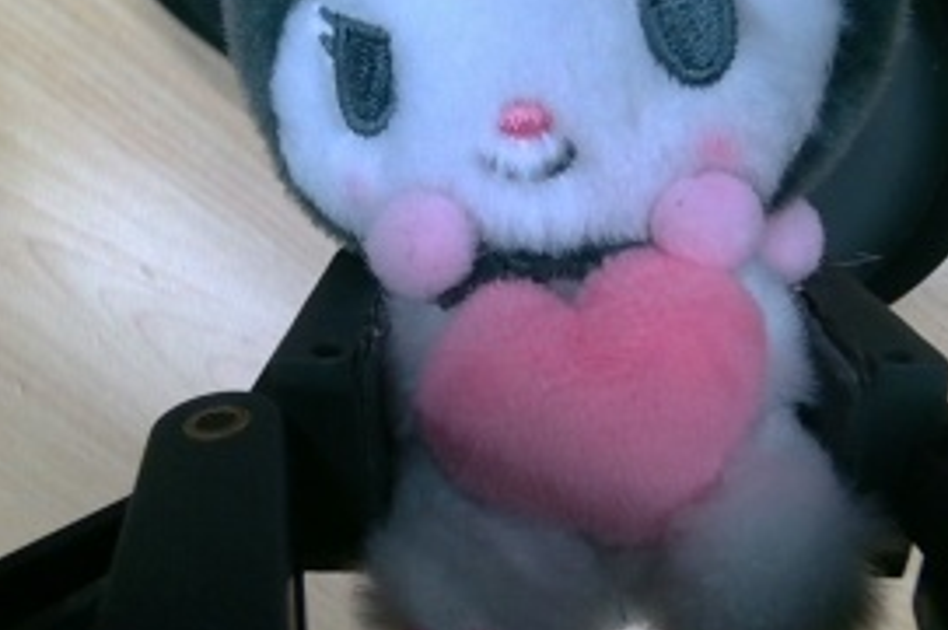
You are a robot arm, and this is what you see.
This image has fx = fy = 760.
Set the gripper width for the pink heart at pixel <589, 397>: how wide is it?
31 millimetres

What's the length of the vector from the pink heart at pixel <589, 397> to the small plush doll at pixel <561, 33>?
35 millimetres

